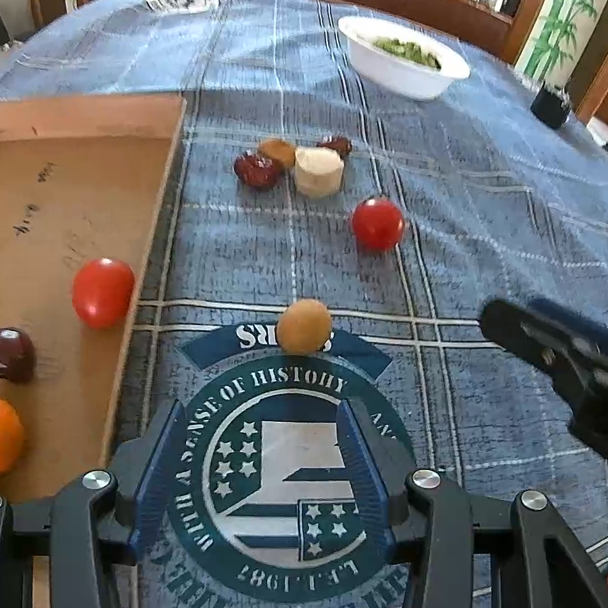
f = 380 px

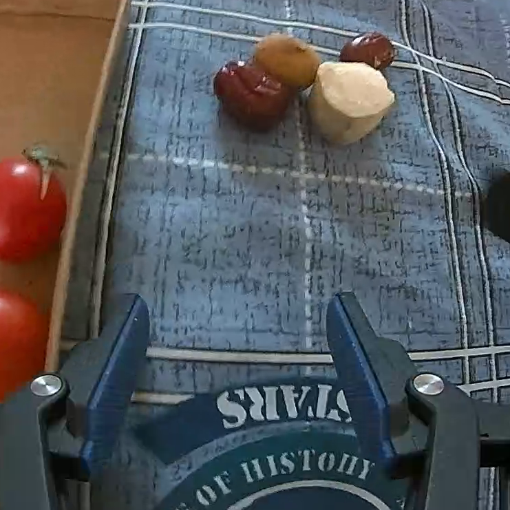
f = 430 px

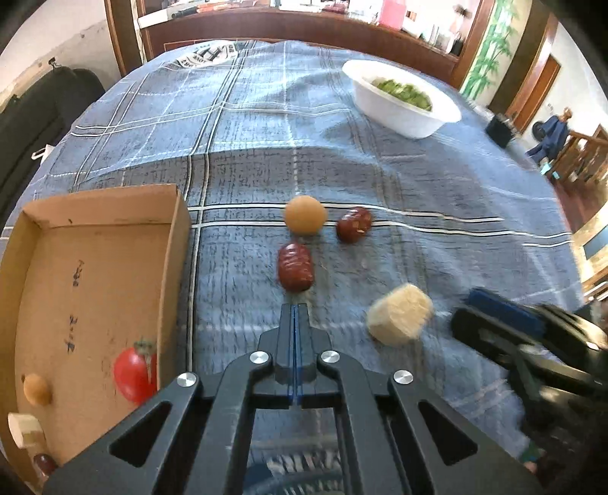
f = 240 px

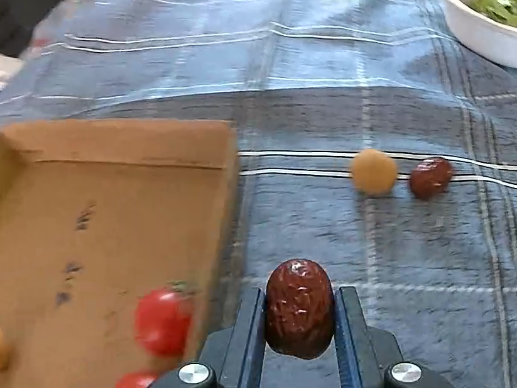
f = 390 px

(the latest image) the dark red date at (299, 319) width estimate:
0.020m.
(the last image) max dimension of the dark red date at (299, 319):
0.031m.
